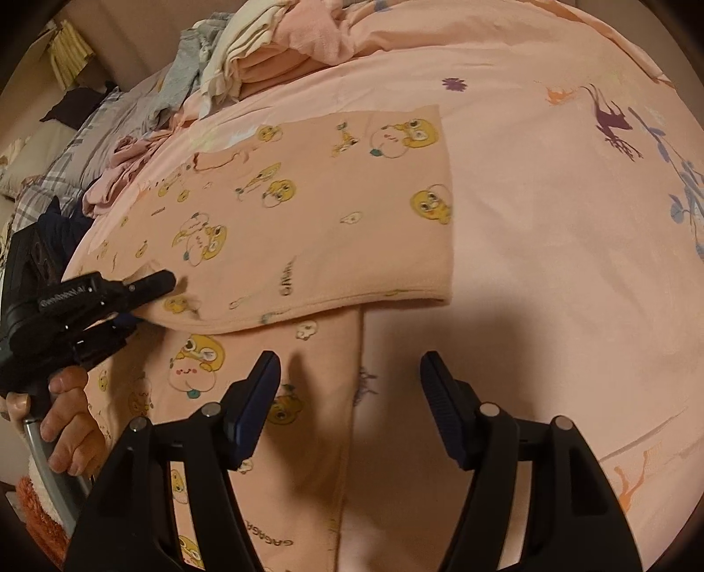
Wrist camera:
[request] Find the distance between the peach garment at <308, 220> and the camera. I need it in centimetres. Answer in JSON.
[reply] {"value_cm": 17.2}
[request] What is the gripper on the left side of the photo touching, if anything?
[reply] It is touching the edge of the garment with the cartoon print.
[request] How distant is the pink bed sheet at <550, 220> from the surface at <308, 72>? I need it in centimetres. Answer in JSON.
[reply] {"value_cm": 38.3}
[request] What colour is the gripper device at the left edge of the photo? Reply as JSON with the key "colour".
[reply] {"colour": "black"}
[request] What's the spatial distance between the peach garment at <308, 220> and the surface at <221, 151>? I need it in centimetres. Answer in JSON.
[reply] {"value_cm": 20.4}
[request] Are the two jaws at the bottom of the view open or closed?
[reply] open
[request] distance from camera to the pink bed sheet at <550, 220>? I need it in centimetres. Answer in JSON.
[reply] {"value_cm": 12.6}
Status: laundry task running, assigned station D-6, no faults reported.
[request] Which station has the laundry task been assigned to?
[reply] station D-6
